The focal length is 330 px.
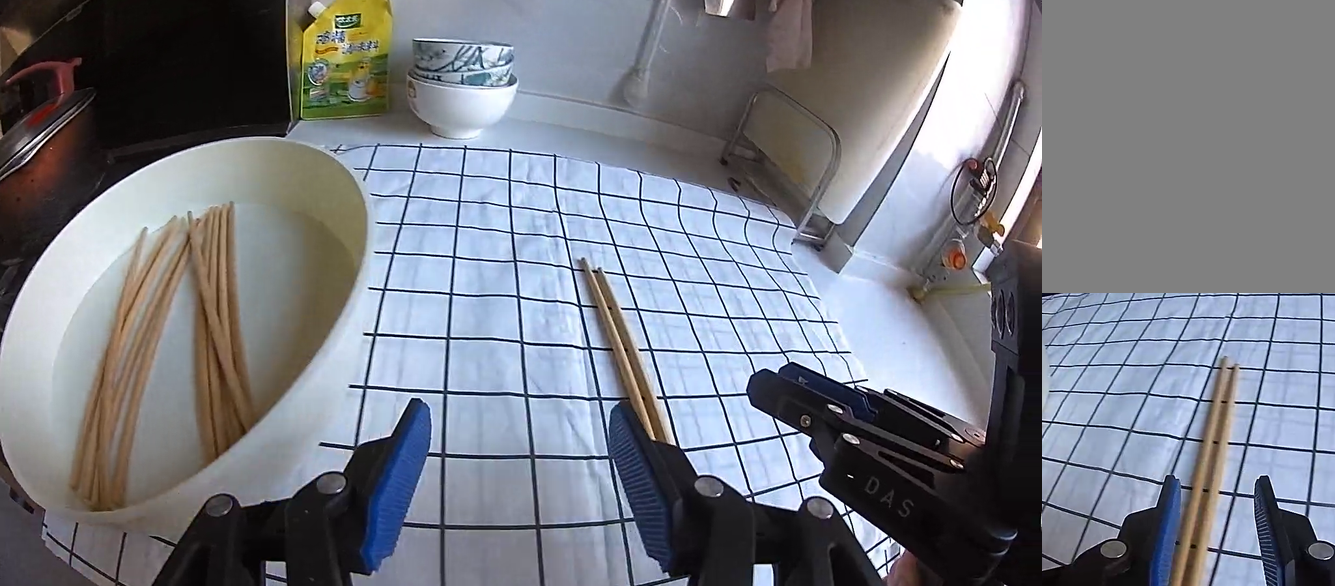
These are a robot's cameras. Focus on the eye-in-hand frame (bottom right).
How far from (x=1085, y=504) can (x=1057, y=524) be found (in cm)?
2.7

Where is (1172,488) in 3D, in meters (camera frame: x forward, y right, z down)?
(0.114, -0.006, 0.017)

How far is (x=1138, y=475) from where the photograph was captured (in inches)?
9.25

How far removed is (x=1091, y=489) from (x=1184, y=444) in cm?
7.7

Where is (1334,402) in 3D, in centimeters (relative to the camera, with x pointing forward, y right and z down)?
(23.0, 10.9, -2.7)

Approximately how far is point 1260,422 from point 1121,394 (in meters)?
0.130

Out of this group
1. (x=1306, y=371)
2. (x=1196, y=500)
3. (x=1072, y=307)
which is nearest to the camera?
(x=1196, y=500)

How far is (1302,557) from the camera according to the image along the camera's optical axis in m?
0.078

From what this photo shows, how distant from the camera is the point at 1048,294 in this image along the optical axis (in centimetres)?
53.7

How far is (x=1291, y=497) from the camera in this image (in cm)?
19.6

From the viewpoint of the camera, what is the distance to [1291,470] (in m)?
0.207

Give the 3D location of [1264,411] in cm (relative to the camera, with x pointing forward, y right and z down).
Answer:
(24.1, 5.6, -2.1)

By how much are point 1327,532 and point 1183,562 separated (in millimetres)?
86

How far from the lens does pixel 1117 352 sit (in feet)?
1.105

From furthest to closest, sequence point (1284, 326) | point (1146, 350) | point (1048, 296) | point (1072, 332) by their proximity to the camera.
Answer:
point (1048, 296)
point (1072, 332)
point (1146, 350)
point (1284, 326)

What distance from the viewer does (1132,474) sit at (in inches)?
9.31

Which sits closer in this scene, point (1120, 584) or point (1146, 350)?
point (1120, 584)

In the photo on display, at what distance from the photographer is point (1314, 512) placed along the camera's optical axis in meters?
0.186

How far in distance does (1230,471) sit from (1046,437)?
0.573 ft

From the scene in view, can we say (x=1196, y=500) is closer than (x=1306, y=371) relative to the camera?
Yes

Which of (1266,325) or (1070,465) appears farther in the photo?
(1266,325)

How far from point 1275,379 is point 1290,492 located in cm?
10.2

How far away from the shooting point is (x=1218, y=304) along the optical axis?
343 mm
